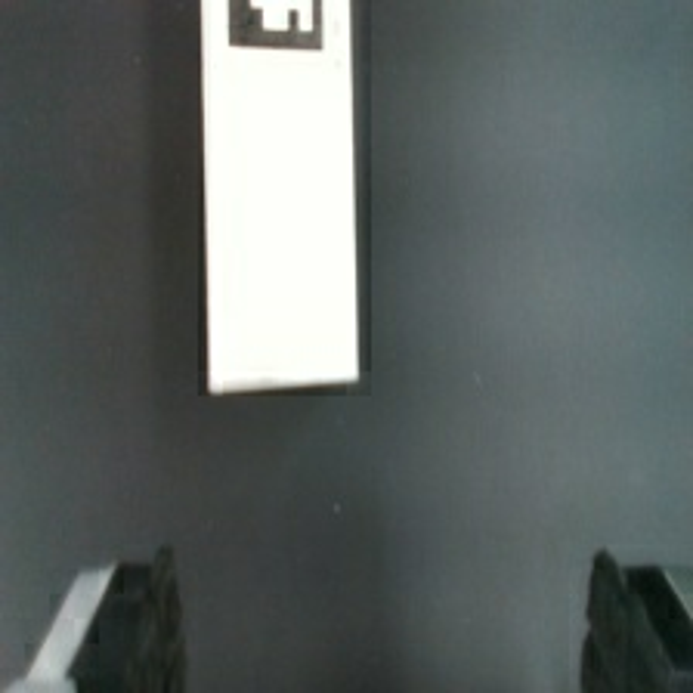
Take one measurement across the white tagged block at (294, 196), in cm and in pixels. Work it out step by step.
True size ≈ 3.0 cm
Endpoints: (206, 198), (355, 196)
Size in the image = √((355 - 206)² + (198 - 196)²) = 149 px
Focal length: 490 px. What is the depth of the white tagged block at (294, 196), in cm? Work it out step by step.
Depth = focal length × true size / size in the image = 490 × 3.0 / 149 = 9.9 cm
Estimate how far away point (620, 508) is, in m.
0.142
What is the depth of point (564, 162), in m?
0.142
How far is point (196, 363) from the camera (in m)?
0.127
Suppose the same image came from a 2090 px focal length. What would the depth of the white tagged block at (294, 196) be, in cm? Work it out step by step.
Depth = focal length × true size / size in the image = 2090 × 3.0 / 149 = 42.1 cm
